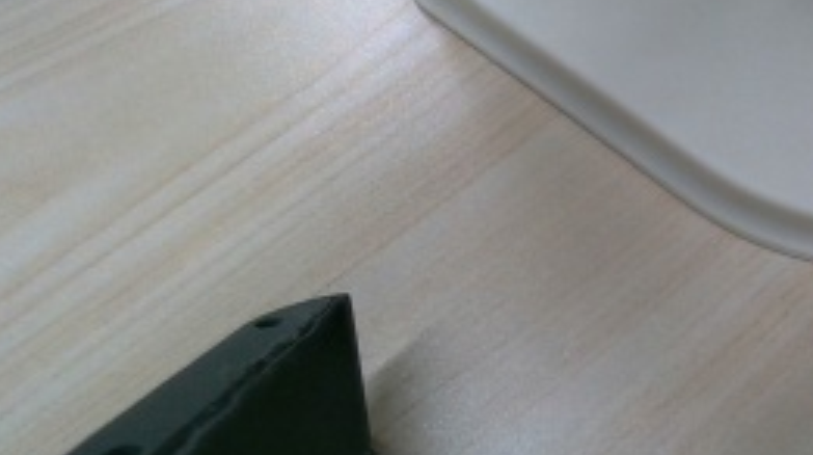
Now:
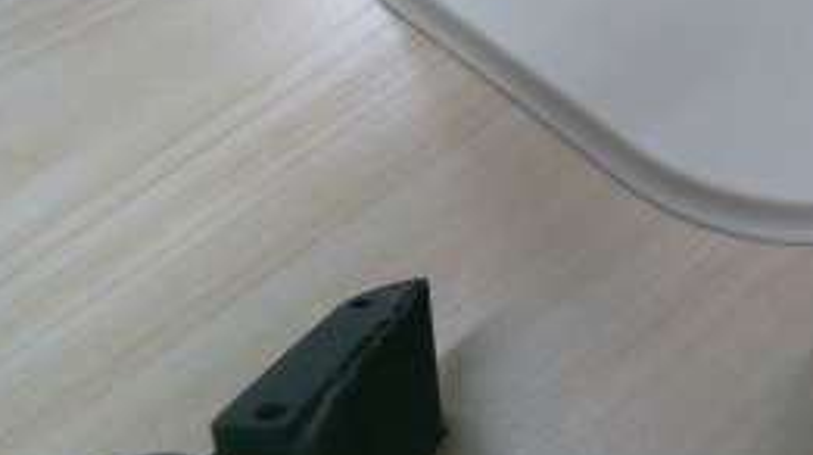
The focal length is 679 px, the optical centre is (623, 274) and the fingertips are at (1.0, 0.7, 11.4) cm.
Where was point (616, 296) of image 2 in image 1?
[675, 326]
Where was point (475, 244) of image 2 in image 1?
[518, 272]
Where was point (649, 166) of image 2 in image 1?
[710, 181]
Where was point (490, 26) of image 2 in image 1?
[535, 30]
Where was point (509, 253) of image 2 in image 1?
[555, 282]
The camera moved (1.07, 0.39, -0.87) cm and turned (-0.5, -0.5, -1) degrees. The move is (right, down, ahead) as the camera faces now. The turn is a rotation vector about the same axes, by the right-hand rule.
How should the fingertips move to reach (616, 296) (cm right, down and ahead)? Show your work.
Match in image 1: (675, 326)
Lens distortion: small
With the camera's turn undone = (675, 326) rotated by (0.5, 0.5, 1) degrees = (680, 321)
Parallax in x = 680 − 616 = 64 px
Pixels from centre = 680 − 623 = 57 px
Depth = (focal length × move right − pixels from centre × move ahead) / parallax = (679 × 1.07 − 57 × (-0.87)) / 64 = (726.53 − (-49.59)) / 64 = 776.12 / 64 = 12.1 cm
Right of the camera = (x − centre x) × depth / focal length = (616 − 623) × 12.1 / 679 = -0.1 cm
Down from the camera = (y − centre y) × depth / focal length = (296 − 274) × 12.1 / 679 = 0.4 cm
From the fingertips = (right, down, depth) − fingertips = (-0.1, 0.4, 12.1) − (1.0, 0.7, 11.4) = (-1.1, -0.3, 0.7) cm
Between the fingers? maybe
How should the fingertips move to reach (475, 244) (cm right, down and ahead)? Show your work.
Match in image 1: (518, 272)
Lens distortion: small
With the camera's turn undone = (518, 272) rotated by (0.5, 0.5, 1) degrees = (524, 264)
Parallax in x = 524 − 475 = 49 px
Pixels from centre = 524 − 623 = -99 px
Depth = (focal length × move right − pixels from centre × move ahead) / parallax = (679 × 1.07 − (-99) × (-0.87)) / 49 = (726.53 − 86.13) / 49 = 640.4 / 49 = 13.1 cm
Right of the camera = (x − centre x) × depth / focal length = (475 − 623) × 13.1 / 679 = -2.9 cm
Down from the camera = (y − centre y) × depth / focal length = (244 − 274) × 13.1 / 679 = -0.6 cm
From the fingertips = (right, down, depth) − fingertips = (-2.9, -0.6, 13.1) − (1.0, 0.7, 11.4) = (-3.9, -1.3, 1.7) cm
Between the fingers? no
